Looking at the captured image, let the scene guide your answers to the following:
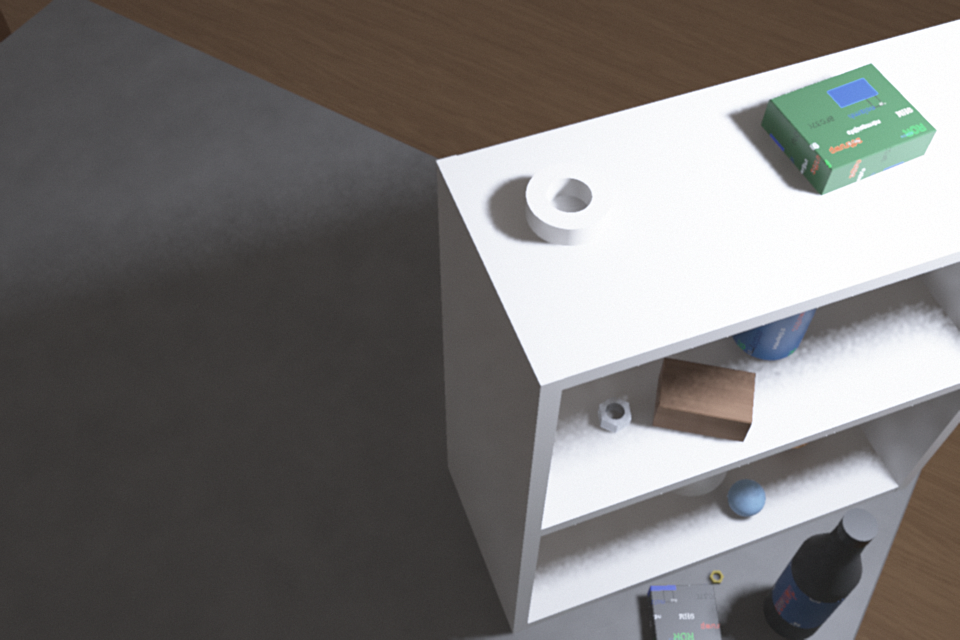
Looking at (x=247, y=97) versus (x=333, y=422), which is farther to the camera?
(x=247, y=97)

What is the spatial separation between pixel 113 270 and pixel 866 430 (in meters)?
0.93

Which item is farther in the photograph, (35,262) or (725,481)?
(35,262)

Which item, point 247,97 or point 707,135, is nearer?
point 707,135

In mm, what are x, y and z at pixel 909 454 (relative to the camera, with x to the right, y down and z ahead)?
(457, 143, 1126)

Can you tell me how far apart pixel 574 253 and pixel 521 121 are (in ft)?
5.79

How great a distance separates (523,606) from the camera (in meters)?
1.02

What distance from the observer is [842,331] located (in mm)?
985

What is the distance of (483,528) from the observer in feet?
3.51

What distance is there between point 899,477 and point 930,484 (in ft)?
2.87

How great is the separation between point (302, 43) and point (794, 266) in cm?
206.9

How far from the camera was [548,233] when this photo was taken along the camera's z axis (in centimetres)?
72.3

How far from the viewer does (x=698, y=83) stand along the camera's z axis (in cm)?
251.4

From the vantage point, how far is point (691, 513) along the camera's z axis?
3.760 feet

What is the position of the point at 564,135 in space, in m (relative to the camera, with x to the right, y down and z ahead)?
(0.063, -0.137, 0.786)

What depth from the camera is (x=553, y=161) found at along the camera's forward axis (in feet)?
2.53

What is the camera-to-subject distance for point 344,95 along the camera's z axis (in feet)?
8.14
